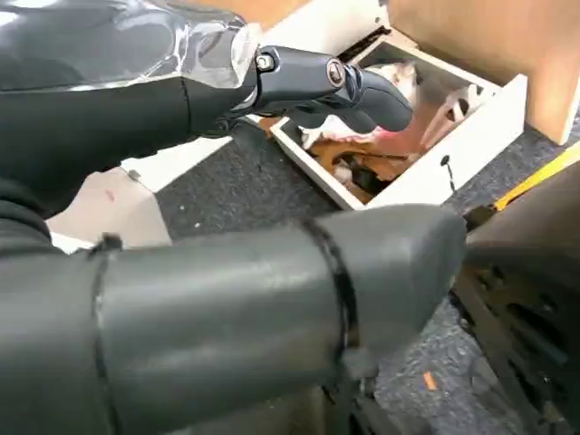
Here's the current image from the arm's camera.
Operator: what depth is the tan panel at pixel (506, 46) at
Robot: 0.681 m
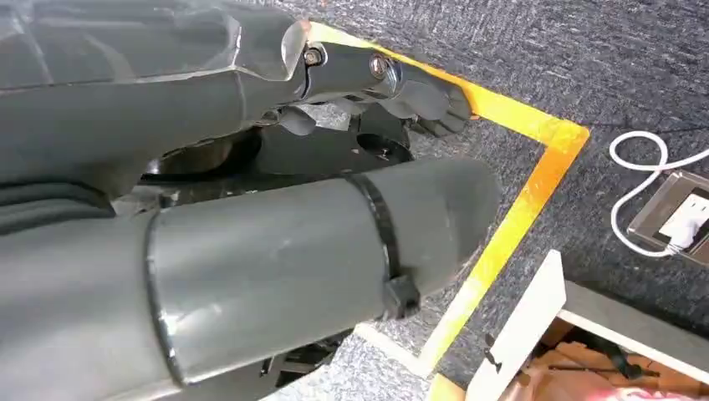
Operator: what depth is the power strip at pixel (677, 220) at
Robot: 0.533 m
